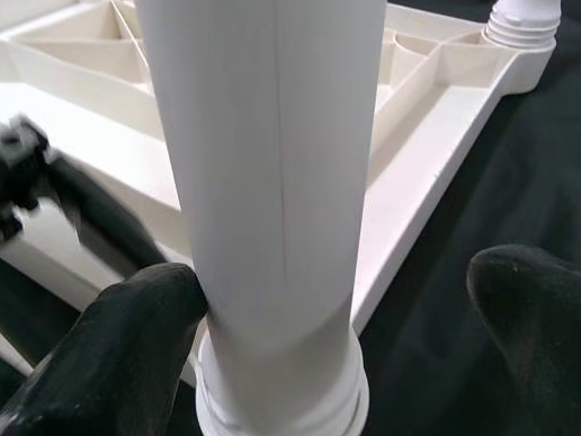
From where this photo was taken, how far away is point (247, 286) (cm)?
I'd say 8.7cm.
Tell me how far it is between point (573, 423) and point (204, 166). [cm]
They're about 7.0cm apart.
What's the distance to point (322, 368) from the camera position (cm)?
10.9cm from the camera.
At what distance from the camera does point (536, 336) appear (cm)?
7.7cm or so.
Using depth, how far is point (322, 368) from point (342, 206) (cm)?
My estimate is 4.7cm.
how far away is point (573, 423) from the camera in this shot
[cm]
Approximately 6.7cm.
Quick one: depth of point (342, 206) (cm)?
I'd say 8.3cm.
